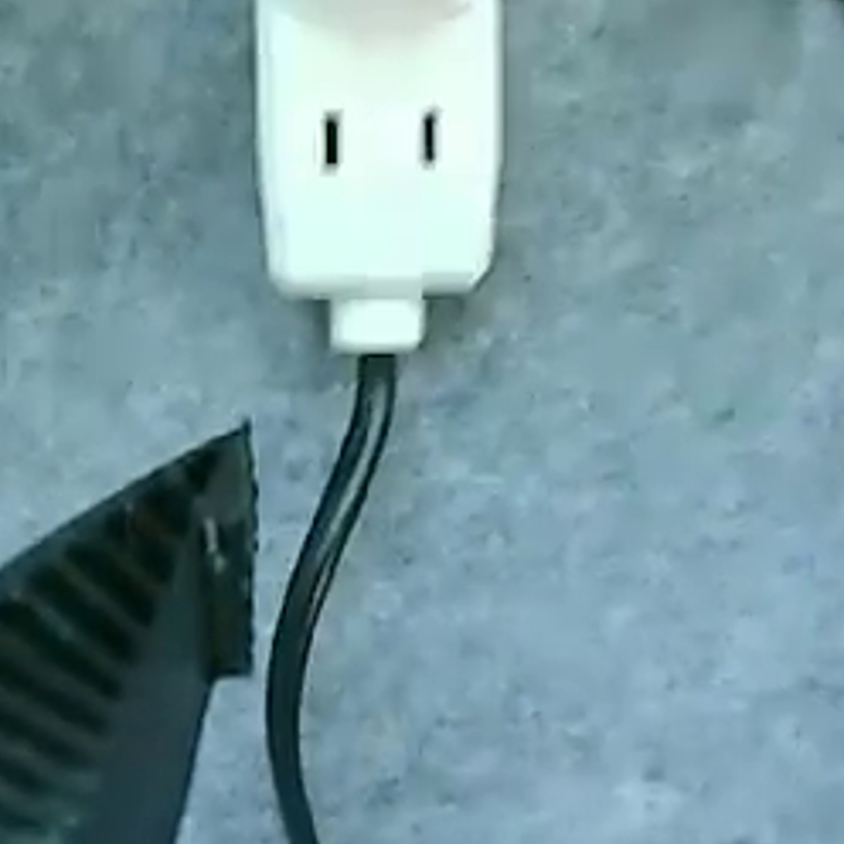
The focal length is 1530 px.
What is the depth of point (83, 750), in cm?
9.7
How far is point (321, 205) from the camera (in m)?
0.181
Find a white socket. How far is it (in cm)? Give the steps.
Pixel: (379, 107)
Endpoints: (256, 103), (501, 103)
Apparent size = 501 - 256 = 245 px
Physical size ≈ 2.8 cm
Depth = focal length · physical size / apparent size = 1530 · 2.8 / 245 = 17.5 cm
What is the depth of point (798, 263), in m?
0.191
